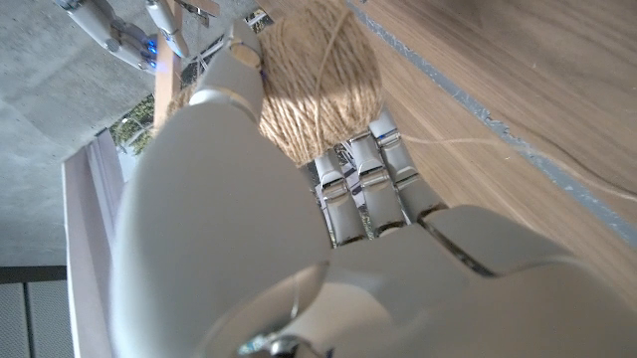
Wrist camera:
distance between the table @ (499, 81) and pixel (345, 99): 0.236 m
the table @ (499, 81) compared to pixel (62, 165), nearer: the table @ (499, 81)
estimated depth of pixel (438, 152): 0.400 m
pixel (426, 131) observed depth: 0.397 m
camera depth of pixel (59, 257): 1.164 m
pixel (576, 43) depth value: 0.172 m
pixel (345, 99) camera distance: 0.105 m
